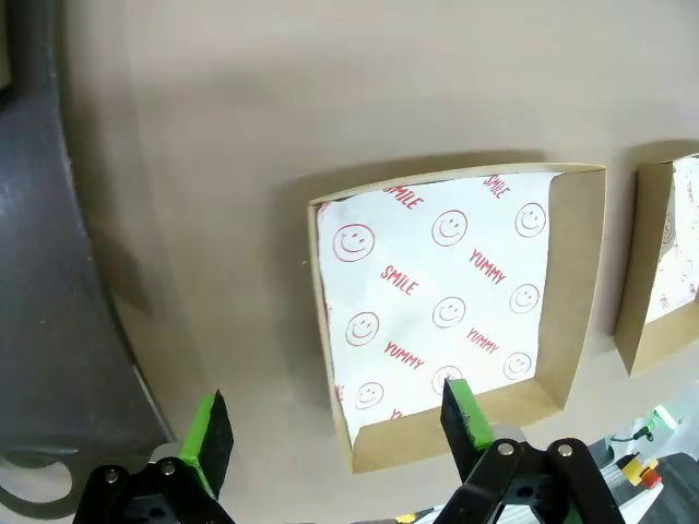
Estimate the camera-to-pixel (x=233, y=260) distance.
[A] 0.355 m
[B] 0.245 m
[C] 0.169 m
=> C
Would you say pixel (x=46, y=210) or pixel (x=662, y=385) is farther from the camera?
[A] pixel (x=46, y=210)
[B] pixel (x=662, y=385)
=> B
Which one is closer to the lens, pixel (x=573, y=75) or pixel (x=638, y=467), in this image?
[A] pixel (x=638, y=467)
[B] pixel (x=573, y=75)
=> B
